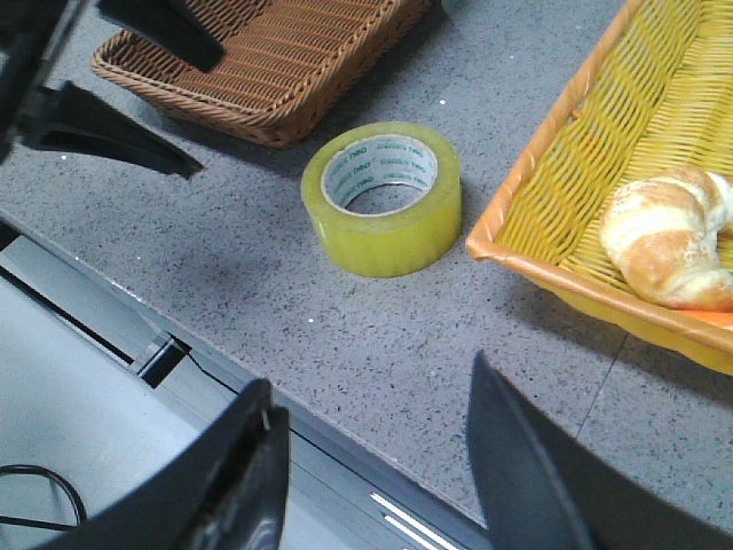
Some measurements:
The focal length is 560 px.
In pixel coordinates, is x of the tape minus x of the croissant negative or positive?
negative
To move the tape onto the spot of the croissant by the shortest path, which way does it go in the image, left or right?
right
